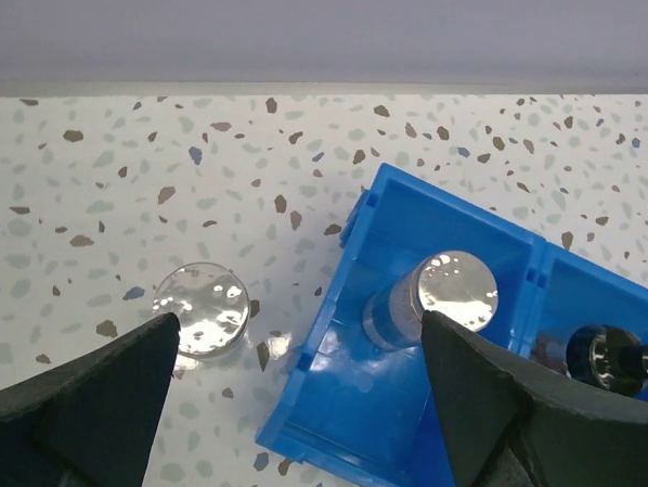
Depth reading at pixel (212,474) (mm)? 357
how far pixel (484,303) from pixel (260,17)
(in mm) 339
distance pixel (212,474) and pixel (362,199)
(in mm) 266
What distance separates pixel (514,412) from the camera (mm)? 78
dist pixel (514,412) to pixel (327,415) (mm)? 330
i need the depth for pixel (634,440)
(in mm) 49
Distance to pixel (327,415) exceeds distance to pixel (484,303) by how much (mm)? 104
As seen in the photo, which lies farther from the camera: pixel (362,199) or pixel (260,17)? pixel (260,17)
